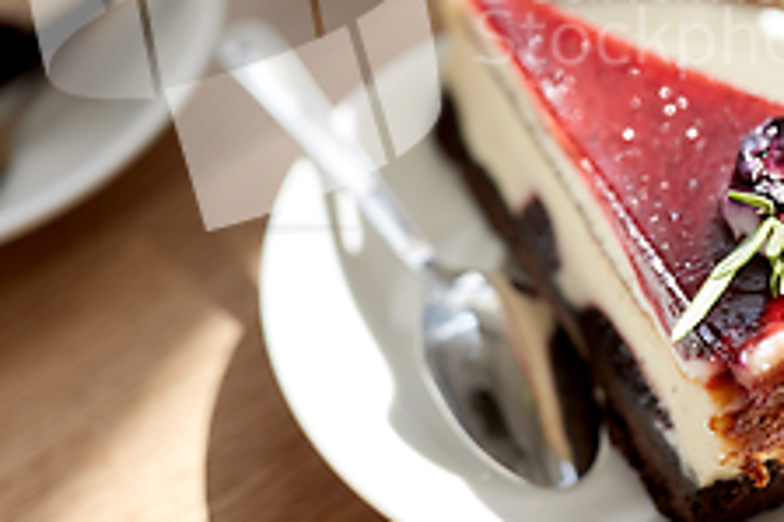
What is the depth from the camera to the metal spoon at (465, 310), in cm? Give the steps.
Opposite edges: (257, 20), (564, 489)
Physical size across the line of sight ≈ 11.9 cm
Size in the image = √((564 − 257)² + (489 − 20)²) = 561 px
Focal length ≈ 2690 px
Depth = focal length × physical size / size in the image = 2690 × 11.9 / 561 = 57.1 cm
